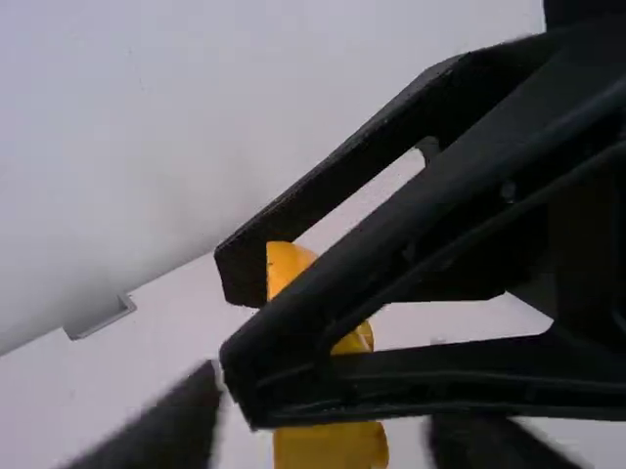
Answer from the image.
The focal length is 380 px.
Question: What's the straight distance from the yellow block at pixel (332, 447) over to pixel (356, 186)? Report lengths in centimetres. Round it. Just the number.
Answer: 6

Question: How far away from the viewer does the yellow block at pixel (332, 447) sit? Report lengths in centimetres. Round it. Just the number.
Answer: 8

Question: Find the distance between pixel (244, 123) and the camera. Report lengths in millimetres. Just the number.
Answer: 475

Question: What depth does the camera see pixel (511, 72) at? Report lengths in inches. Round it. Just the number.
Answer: 3

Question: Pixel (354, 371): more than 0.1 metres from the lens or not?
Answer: No

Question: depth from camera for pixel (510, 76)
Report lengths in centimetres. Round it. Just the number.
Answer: 8

